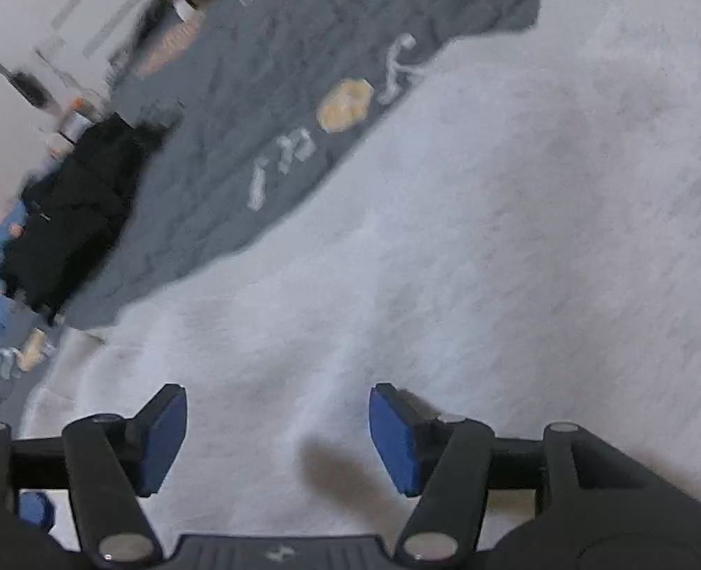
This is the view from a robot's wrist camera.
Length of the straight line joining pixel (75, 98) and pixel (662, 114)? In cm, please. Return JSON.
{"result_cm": 206.4}
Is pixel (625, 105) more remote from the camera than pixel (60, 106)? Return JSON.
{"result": false}
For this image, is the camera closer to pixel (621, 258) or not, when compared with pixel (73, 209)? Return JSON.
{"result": true}
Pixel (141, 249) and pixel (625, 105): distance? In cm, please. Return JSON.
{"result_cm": 50.5}
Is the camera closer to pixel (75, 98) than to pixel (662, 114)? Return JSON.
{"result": false}
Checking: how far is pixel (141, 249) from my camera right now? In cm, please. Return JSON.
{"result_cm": 54.2}
